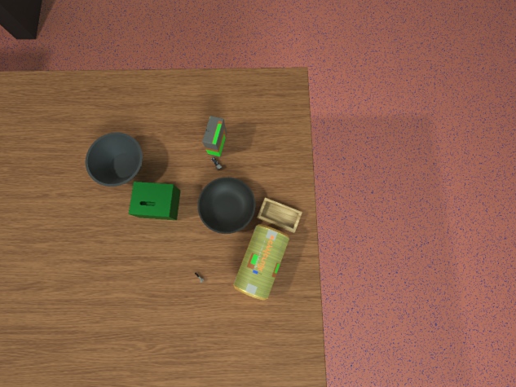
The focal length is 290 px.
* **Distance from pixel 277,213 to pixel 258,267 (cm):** 12.5 cm
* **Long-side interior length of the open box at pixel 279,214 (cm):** 6.8 cm
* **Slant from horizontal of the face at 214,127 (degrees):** 0 degrees
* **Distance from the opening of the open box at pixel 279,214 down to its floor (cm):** 1.2 cm
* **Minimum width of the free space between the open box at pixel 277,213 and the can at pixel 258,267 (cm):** 1.3 cm
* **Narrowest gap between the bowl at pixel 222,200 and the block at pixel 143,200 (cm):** 4.4 cm
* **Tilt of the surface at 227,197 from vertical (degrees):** 89 degrees
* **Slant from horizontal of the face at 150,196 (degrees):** 1 degree
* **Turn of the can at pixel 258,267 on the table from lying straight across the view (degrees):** 69 degrees
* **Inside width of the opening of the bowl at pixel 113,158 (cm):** 10.1 cm
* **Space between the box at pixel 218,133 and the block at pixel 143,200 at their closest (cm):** 9.4 cm
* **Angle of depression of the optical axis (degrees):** 78 degrees
